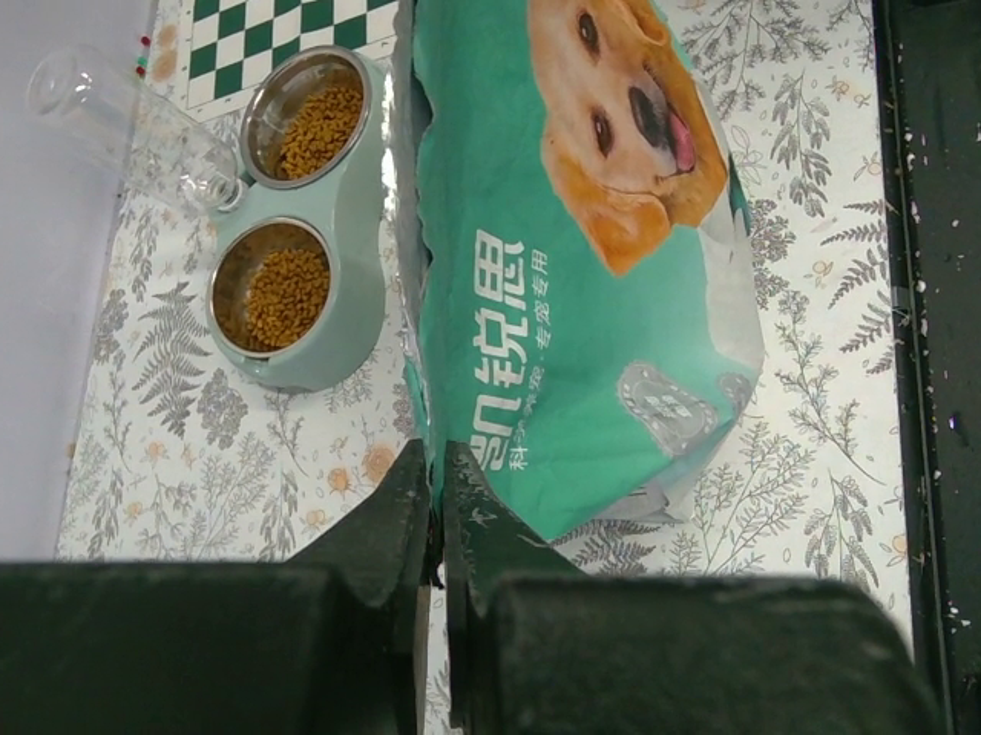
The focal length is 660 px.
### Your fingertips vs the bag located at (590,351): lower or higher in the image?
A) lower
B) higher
A) lower

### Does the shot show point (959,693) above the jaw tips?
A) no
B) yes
A) no

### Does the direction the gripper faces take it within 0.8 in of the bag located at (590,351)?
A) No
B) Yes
A) No

